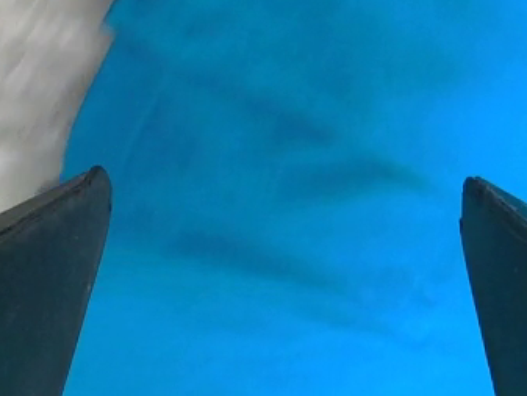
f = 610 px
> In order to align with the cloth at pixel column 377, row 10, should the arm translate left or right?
right
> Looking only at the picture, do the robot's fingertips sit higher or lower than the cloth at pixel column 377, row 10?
lower
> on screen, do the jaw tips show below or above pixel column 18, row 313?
above
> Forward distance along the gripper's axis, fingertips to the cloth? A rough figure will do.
77 millimeters
